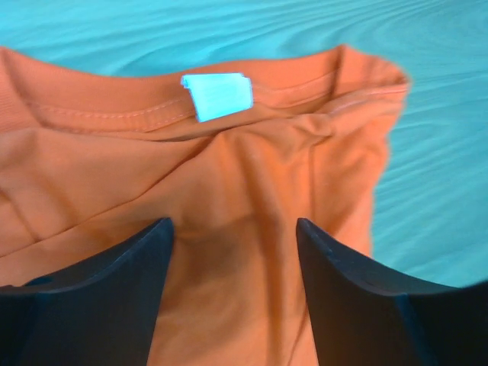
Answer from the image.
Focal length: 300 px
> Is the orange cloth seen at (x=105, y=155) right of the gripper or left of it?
Left
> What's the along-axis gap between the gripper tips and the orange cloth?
16 mm
